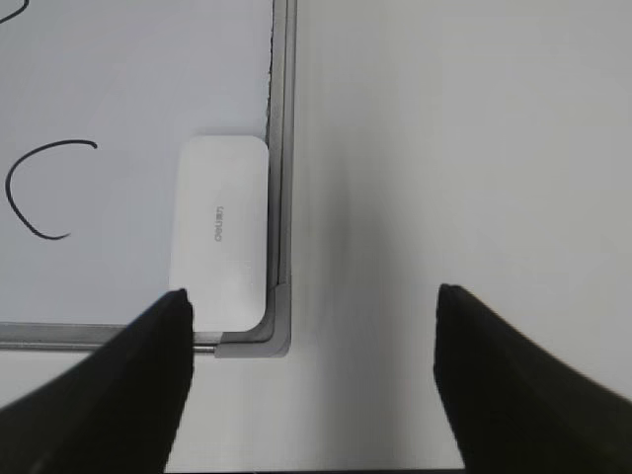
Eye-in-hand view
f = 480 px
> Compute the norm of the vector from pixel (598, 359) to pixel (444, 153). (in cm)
18.0
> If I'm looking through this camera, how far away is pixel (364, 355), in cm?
33.3
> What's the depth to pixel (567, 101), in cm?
38.9
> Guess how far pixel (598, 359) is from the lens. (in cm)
33.6
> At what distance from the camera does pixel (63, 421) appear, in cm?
6.7
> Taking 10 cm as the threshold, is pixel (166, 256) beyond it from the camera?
Yes.
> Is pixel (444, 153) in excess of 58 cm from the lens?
No.
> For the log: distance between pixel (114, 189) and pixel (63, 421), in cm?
31.0
